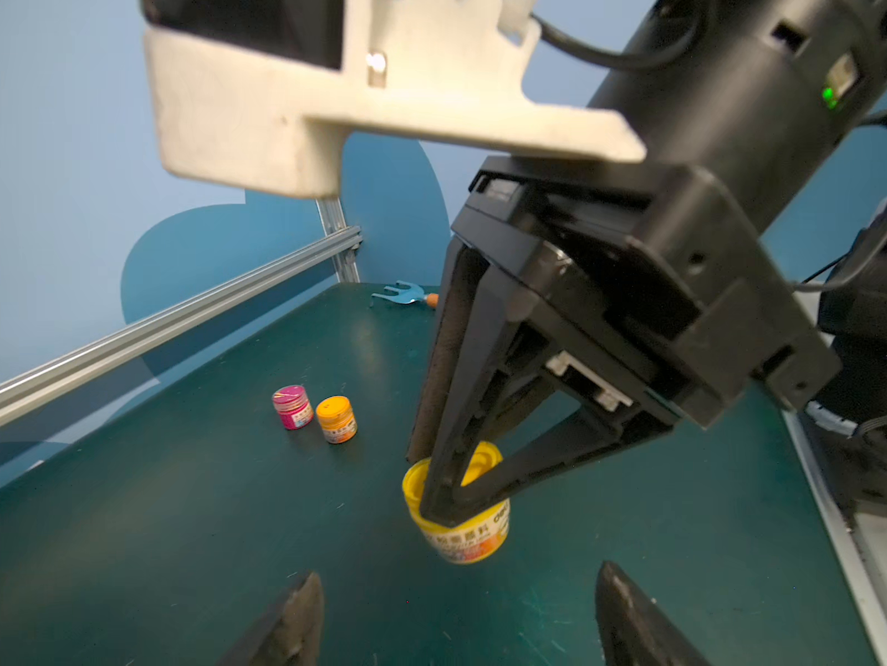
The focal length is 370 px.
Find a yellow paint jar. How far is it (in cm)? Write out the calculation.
Location: (335, 414)
Edge pixels: (329, 398), (345, 441)
Span in pixels = sqrt((345 - 329)**2 + (441 - 398)**2) = 46 px
Physical span ~ 4.2 cm
Distance = focal length * physical span / span in pixels = 370 * 4.2 / 46 = 33.8 cm
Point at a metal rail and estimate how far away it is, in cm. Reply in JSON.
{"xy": [91, 362], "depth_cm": 41.0}
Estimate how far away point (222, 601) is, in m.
0.248
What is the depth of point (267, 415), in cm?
41.1
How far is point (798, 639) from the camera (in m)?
0.202
